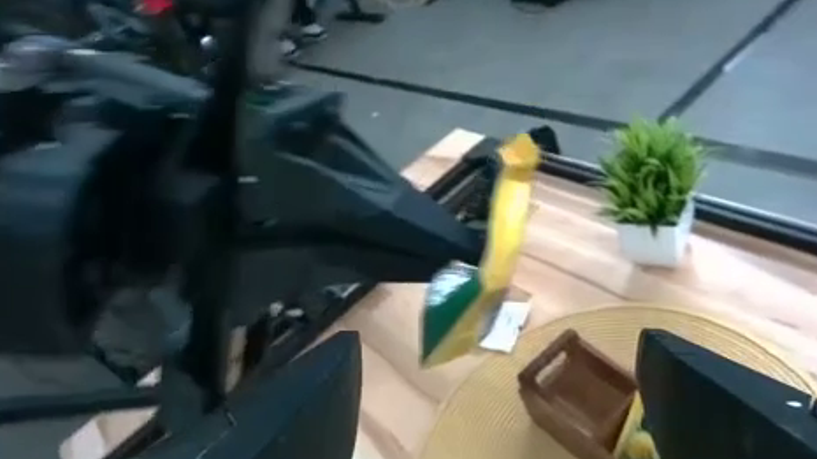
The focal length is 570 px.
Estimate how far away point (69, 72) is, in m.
0.165
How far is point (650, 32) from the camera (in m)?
2.836
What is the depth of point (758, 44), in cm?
244.5
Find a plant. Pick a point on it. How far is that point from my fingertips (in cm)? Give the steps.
Where the fingertips would meet: at (513, 359), depth ≈ 10.9 cm
Plant: at (654, 164), depth ≈ 54.0 cm
Ahead = object depth − fingertip depth = 54.0 − 10.9 = 43.1 cm
Right of the fingertips ≈ 17.6 cm
Down from the fingertips ≈ -11.0 cm
Distance = √(ahead² + right² + down²) = √(43.1² + 17.6² + (-11.0)²) = 47.8 cm
